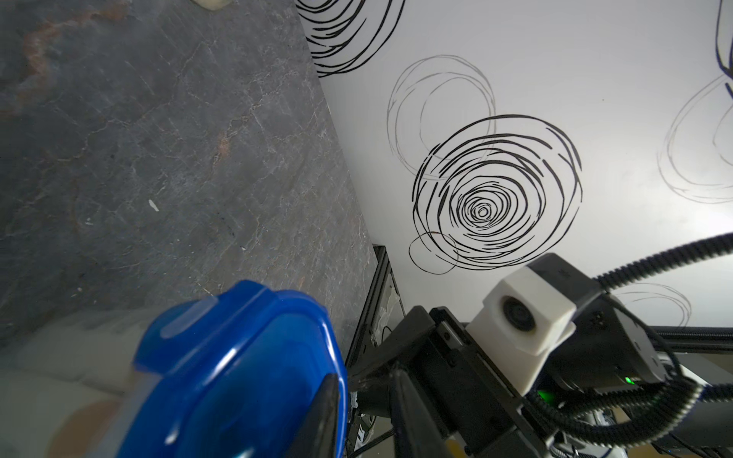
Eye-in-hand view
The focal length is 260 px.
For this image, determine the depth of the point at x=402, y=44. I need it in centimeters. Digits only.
42.4
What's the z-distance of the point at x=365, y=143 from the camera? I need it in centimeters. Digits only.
52.0
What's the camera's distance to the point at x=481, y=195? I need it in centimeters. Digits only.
51.7
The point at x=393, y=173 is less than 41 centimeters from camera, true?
no
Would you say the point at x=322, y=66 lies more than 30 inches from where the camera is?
no
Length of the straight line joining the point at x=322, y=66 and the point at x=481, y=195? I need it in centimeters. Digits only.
38.3
